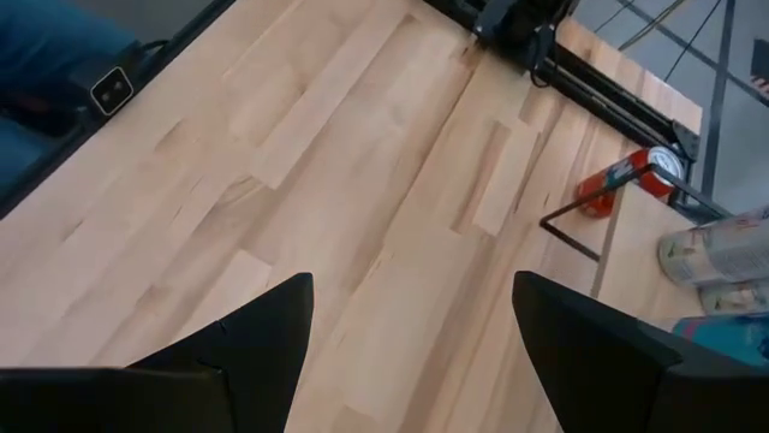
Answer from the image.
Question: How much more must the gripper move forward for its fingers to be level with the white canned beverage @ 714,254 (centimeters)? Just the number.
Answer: 22

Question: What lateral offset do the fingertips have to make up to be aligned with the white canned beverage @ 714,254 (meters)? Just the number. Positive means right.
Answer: 0.29

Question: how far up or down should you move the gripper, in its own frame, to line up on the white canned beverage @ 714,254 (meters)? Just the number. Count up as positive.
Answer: -0.10

